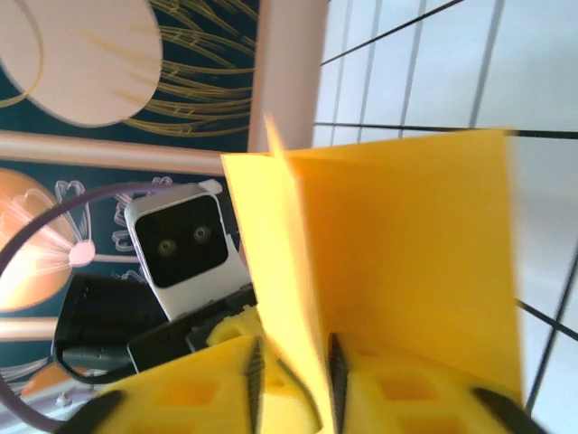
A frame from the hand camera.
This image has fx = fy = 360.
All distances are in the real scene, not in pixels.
A straight line from point (312, 14) to point (543, 334) would be 62 centimetres long.
The depth at point (312, 14) is 63 centimetres.
Of point (386, 83) and point (543, 334), the more remote from the camera is point (386, 83).
Between point (460, 399) and point (293, 64), the more distant from the lens is point (293, 64).
From point (386, 83) to point (501, 391) it is 38 centimetres.
In the comparison between point (44, 23) and point (501, 391), the closer to the camera is point (501, 391).
